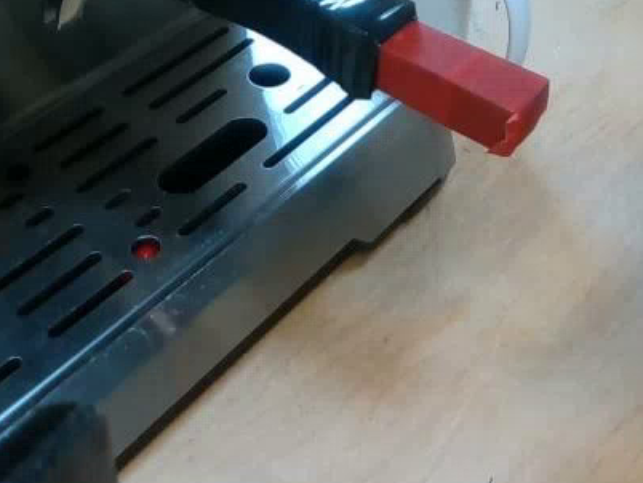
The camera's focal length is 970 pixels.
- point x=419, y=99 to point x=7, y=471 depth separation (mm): 178
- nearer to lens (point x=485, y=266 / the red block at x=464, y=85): red block at x=464, y=85
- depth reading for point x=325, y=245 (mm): 392
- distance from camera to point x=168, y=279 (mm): 350
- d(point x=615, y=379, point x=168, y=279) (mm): 182
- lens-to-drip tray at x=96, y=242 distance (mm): 362
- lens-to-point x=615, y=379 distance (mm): 386
